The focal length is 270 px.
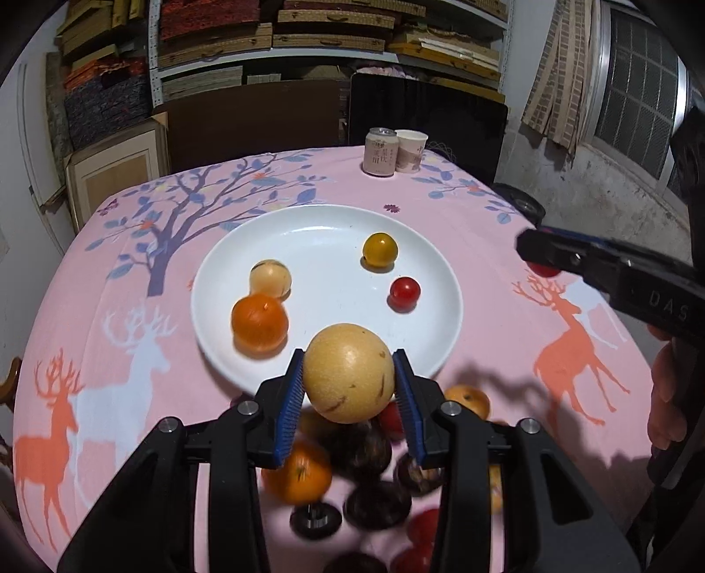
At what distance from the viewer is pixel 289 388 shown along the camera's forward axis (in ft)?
0.30

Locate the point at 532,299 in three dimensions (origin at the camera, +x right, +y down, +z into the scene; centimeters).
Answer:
(23.9, 1.2, 29.5)

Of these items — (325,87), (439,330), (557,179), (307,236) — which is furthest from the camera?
(557,179)

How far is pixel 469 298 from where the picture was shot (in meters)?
0.29

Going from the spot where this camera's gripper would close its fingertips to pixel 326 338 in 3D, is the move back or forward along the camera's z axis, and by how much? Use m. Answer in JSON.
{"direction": "back", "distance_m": 0.025}

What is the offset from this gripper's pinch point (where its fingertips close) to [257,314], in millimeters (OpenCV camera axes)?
(-68, -17, 66)

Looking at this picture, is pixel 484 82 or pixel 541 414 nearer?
pixel 541 414

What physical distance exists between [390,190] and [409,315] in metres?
0.29

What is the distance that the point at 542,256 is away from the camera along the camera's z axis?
115 millimetres

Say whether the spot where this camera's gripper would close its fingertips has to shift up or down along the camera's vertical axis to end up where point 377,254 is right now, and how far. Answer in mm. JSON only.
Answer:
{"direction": "up", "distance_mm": 72}

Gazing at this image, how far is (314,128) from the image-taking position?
1.13 m

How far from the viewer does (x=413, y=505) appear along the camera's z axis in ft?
0.48

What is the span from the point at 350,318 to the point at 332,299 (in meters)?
0.03

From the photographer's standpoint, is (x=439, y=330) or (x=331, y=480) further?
(x=439, y=330)

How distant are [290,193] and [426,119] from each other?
1.13m

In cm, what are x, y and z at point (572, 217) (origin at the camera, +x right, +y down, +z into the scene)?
(123.4, -40.2, 107.4)

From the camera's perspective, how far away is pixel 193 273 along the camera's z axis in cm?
28.4

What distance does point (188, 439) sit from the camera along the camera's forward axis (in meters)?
0.06

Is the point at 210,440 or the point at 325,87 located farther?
the point at 325,87

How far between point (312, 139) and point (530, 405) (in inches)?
52.11

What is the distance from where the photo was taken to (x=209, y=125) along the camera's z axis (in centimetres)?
95.3

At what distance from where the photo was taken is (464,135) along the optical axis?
1253 millimetres

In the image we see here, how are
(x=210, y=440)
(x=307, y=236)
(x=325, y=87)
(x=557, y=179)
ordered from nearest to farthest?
(x=210, y=440)
(x=307, y=236)
(x=325, y=87)
(x=557, y=179)

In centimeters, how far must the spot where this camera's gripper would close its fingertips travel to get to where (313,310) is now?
13.1

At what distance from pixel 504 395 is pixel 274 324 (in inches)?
8.47

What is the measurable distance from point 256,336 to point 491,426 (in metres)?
0.17

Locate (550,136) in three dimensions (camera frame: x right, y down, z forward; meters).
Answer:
(1.069, -0.816, 0.959)
